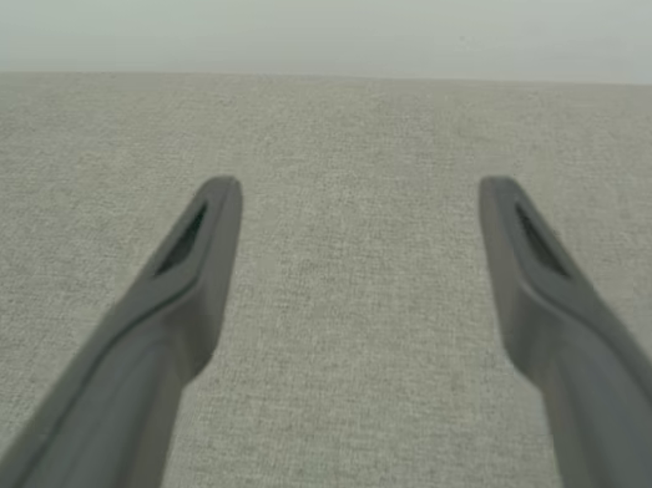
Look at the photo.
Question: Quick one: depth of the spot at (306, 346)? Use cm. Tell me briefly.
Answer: The distance between the lens and the spot at (306, 346) is 28.6 cm.

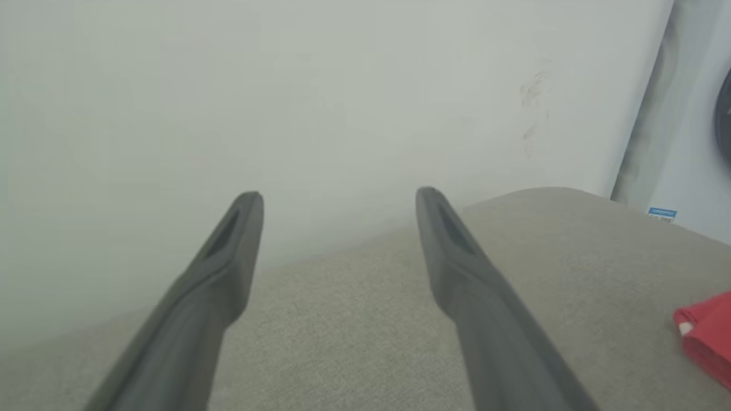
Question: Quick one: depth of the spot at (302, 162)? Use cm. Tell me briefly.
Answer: The distance between the lens and the spot at (302, 162) is 51.5 cm.

